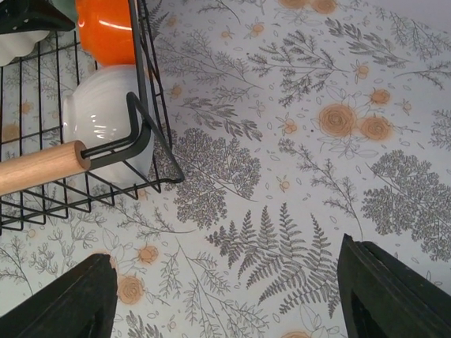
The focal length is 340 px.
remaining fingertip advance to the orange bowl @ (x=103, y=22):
28 cm
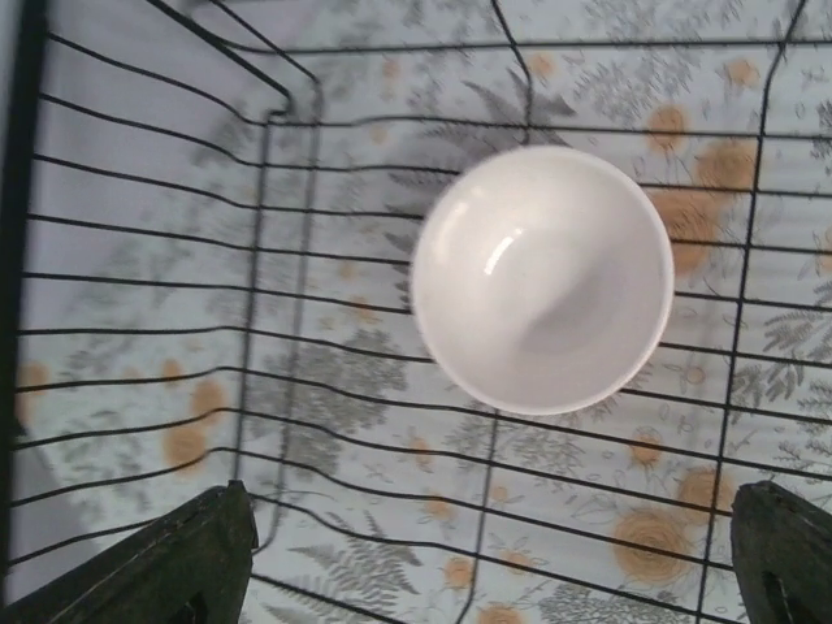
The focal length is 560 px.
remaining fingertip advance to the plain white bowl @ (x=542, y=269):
22 cm
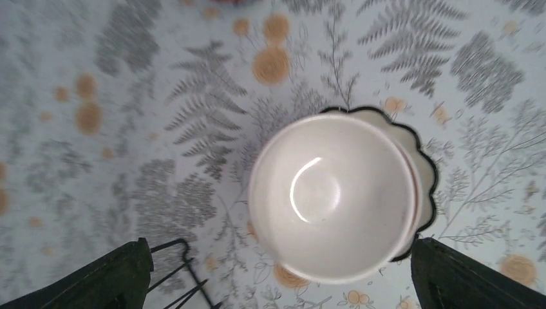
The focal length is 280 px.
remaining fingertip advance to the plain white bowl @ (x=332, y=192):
13 cm
